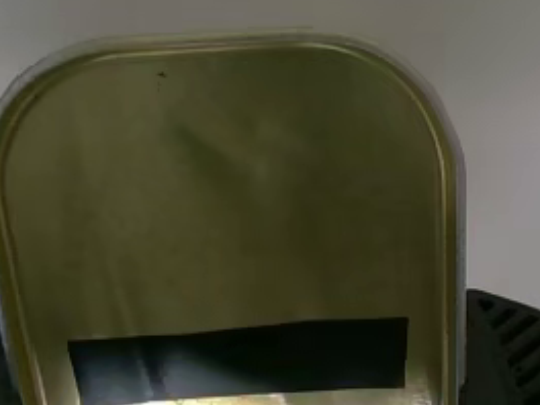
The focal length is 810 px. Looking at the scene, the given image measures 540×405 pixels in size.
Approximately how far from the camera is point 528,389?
9.1 centimetres

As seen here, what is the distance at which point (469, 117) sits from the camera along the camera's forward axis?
190 millimetres

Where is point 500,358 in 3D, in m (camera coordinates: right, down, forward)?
(0.029, 0.019, 0.098)

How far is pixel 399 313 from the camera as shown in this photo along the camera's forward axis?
9.6cm

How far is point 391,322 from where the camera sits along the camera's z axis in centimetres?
9.6

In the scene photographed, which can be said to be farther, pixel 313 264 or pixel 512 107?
pixel 512 107

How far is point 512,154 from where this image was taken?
191 millimetres

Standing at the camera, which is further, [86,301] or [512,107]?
[512,107]

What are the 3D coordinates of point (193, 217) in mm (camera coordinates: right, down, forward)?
(-9, 2, 94)

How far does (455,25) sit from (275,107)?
107 millimetres

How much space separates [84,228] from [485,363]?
0.051 meters

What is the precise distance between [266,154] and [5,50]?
0.118 m

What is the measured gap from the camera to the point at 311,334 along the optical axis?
97mm

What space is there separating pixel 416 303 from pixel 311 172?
0.067ft

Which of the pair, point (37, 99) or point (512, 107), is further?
point (512, 107)

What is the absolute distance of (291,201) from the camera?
94 millimetres

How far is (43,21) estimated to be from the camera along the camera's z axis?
188 millimetres

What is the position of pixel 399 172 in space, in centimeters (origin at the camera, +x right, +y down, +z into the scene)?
(1.5, -0.3, 9.3)

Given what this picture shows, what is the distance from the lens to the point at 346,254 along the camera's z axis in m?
0.095

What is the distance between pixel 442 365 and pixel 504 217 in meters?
0.105
